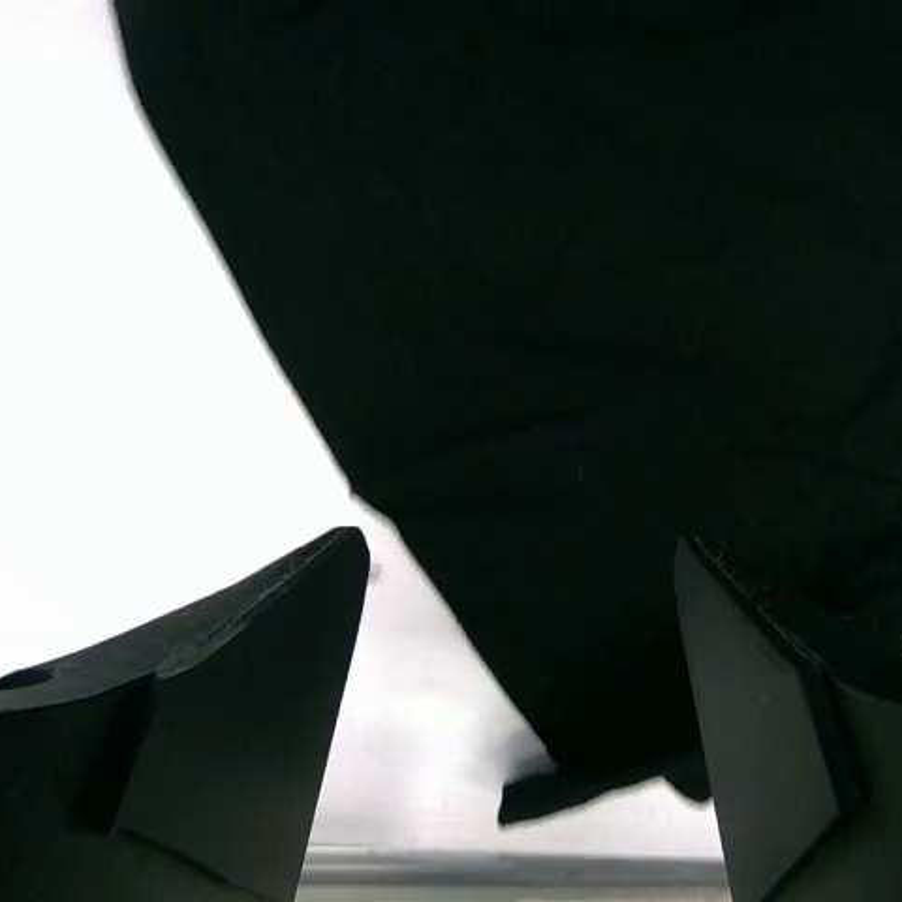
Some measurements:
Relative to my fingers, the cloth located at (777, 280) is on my right.
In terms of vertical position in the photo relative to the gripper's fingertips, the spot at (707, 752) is further down.
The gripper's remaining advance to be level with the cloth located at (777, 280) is 0.100 metres.
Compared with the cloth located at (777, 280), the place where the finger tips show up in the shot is lower.
